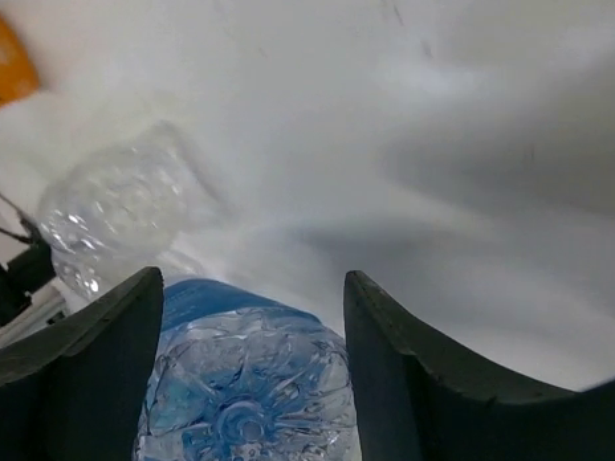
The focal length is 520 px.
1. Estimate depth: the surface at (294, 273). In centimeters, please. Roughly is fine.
It's 26cm away.
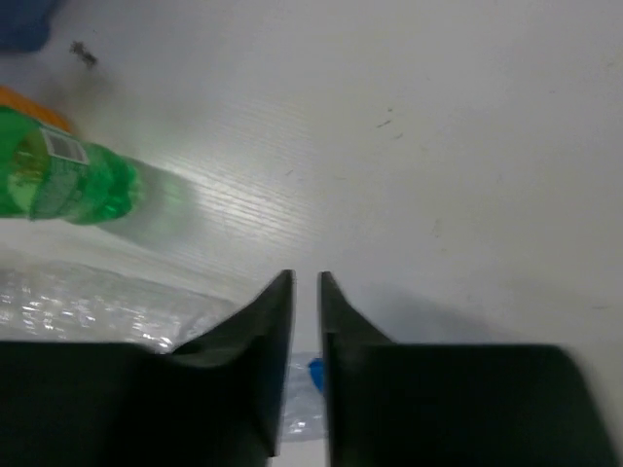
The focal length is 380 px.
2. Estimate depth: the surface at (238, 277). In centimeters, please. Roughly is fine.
It's 29cm away.
